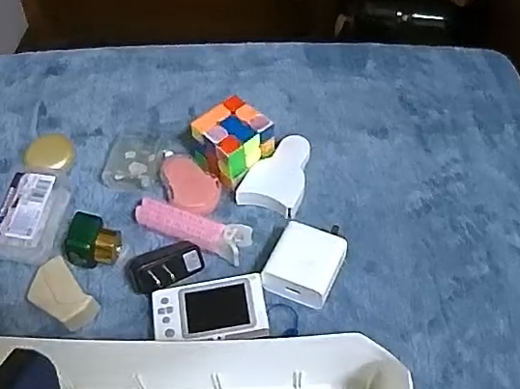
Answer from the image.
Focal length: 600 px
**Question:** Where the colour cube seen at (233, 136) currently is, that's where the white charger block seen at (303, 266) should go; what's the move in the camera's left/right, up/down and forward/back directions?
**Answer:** 6.1 cm to the left, then 10.6 cm up, then 5.1 cm forward.

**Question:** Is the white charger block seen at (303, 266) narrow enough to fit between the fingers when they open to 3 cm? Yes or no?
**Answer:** No.

